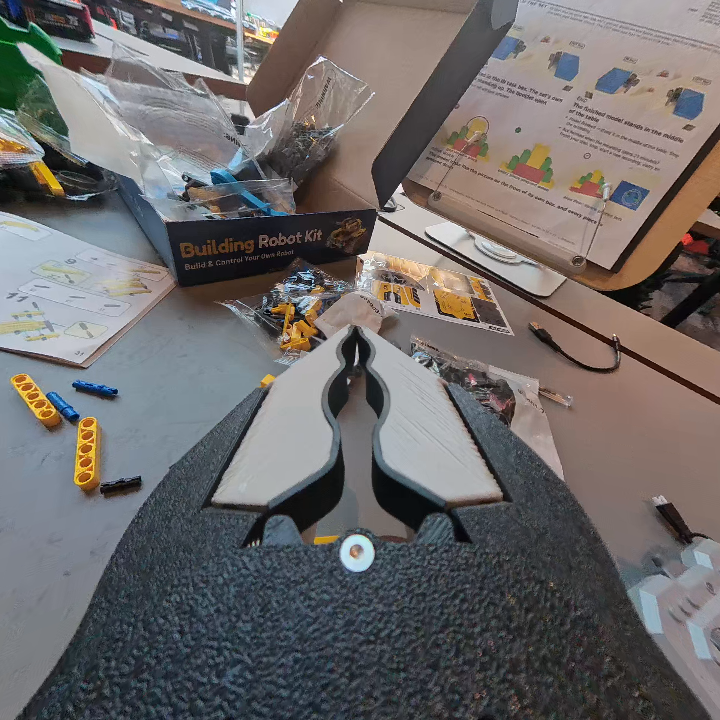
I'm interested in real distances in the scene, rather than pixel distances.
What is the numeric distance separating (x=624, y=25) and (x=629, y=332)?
0.358 meters

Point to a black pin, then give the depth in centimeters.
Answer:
[120, 484], 15.1 centimeters

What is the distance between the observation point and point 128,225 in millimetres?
318

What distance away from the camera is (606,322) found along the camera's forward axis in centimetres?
43.4

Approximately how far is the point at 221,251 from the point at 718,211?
13.292ft

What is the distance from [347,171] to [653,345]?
0.477m

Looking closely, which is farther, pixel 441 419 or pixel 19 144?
pixel 19 144

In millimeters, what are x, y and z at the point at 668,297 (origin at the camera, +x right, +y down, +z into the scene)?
(2659, -542, 2608)

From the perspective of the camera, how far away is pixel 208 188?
0.316m

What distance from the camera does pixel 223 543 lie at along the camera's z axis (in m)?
0.056

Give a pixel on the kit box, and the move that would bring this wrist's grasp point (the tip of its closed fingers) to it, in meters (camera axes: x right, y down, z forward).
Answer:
[269, 245], offset (-0.089, -0.098, 0.144)

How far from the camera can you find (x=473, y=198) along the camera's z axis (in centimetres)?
39.8

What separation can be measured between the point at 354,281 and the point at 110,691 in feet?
1.119

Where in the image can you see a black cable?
(545, 337)

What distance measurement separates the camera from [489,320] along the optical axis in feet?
1.180

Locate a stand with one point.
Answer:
[584,117]

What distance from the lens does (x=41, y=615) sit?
0.118m

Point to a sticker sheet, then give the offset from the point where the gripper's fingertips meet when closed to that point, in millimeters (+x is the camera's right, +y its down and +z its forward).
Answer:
(436, 292), offset (96, -71, 225)

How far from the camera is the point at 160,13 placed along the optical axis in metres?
2.289

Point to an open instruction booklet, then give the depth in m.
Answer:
(70, 288), 0.236 m

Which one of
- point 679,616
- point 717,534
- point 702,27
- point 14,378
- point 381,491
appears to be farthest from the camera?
point 702,27

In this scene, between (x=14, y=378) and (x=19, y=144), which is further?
(x=19, y=144)

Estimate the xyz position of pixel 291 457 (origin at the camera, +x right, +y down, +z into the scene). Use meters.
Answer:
(-0.017, 0.024, 0.073)
